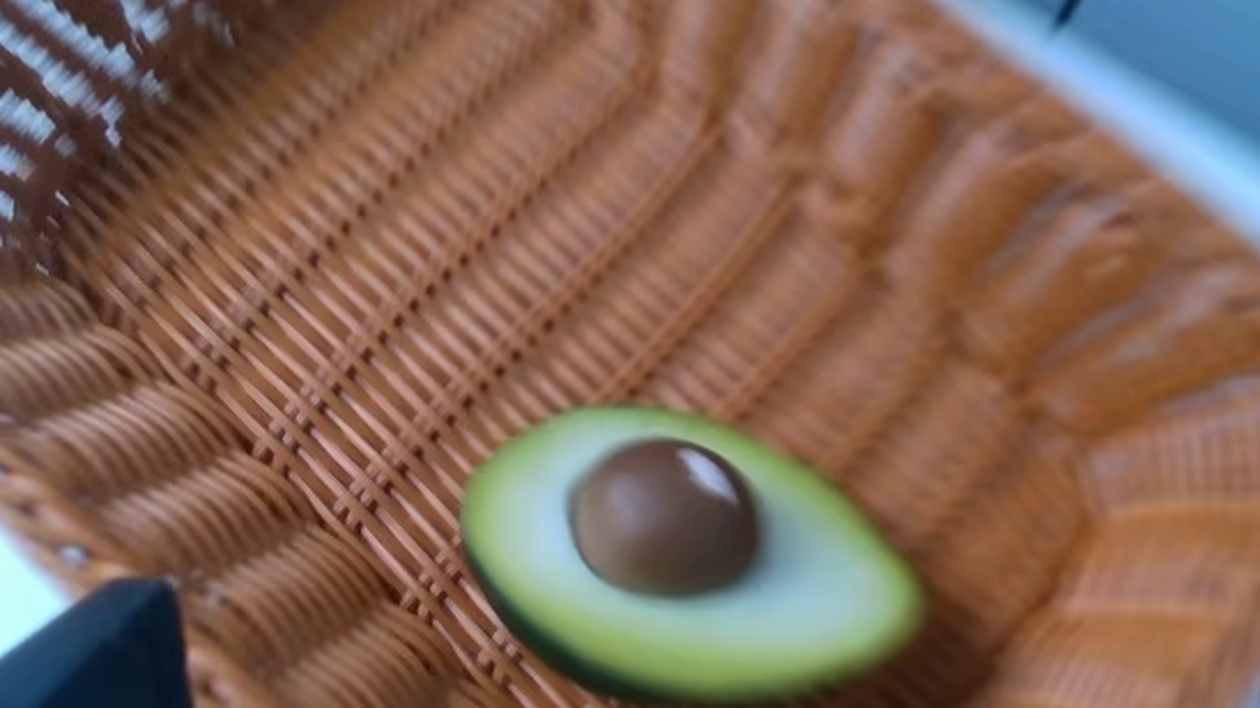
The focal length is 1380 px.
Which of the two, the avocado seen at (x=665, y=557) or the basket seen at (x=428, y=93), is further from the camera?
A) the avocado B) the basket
B) the basket

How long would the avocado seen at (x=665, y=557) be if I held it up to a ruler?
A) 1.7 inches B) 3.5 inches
B) 3.5 inches

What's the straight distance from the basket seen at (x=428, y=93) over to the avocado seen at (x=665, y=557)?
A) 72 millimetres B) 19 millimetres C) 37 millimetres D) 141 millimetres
D) 141 millimetres

